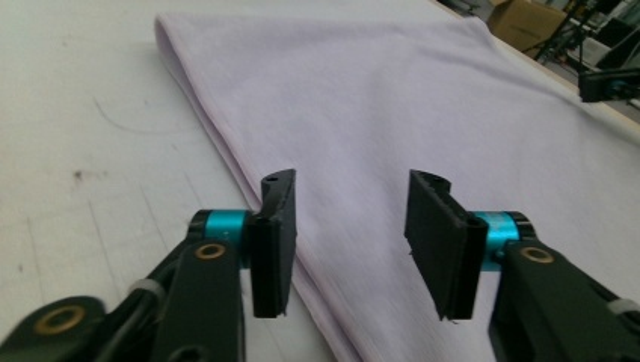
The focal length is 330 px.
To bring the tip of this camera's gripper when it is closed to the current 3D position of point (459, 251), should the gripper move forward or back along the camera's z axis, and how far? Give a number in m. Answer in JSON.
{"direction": "back", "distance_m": 0.041}

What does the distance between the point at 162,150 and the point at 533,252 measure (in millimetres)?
158

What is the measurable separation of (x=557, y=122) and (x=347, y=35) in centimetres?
22.1

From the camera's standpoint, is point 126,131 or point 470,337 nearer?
point 470,337

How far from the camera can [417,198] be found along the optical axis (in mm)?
97

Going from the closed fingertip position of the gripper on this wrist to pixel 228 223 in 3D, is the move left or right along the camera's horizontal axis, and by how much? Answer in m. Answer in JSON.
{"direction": "left", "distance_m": 0.032}

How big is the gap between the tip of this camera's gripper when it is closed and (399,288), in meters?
0.056

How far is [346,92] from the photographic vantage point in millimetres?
245

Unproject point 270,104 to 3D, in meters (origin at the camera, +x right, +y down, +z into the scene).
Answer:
(-0.032, -0.049, 0.211)

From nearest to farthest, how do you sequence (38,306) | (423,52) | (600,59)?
(38,306), (423,52), (600,59)

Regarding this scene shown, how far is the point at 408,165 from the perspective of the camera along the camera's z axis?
8.09 inches

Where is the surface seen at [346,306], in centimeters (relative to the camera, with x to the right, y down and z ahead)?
(1.1, 5.1, 13.2)

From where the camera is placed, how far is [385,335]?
0.128 meters

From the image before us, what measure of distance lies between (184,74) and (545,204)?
24.8 cm

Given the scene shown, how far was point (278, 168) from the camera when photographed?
17.4cm

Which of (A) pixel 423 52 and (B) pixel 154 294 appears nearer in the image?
(B) pixel 154 294

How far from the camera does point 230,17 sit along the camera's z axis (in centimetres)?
24.7

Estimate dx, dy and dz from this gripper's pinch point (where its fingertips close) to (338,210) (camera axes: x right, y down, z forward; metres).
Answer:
(0.000, 0.007, 0.052)

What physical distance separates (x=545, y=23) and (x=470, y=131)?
2724 millimetres

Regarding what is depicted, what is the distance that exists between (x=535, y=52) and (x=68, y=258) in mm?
2998

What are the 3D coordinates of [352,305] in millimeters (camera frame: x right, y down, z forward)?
(13, 51, 133)

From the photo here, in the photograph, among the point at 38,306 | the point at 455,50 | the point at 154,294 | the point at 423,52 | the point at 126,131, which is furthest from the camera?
the point at 455,50

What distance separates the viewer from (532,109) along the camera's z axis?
12.54 inches

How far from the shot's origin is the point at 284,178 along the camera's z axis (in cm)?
9.6

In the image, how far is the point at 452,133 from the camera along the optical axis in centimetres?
24.6

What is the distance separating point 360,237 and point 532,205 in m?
0.131

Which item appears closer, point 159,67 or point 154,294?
point 154,294
